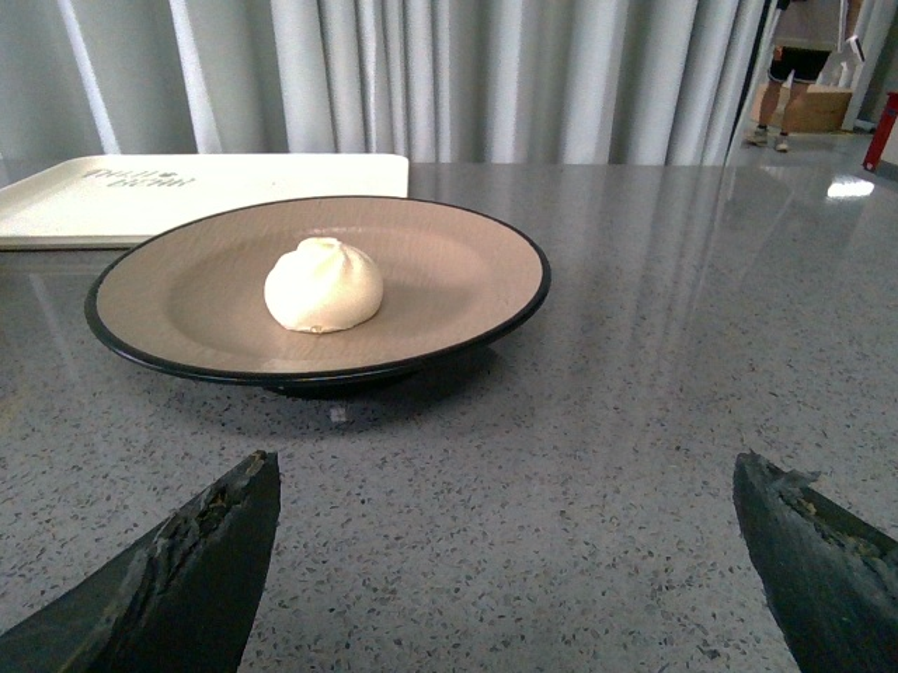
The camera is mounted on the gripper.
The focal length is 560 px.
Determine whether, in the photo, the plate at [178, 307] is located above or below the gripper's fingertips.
Above.
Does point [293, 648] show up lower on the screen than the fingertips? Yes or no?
Yes.
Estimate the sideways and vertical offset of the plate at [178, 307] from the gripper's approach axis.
14.1 centimetres left, then 5.1 centimetres down.
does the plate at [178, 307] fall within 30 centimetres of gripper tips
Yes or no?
Yes.
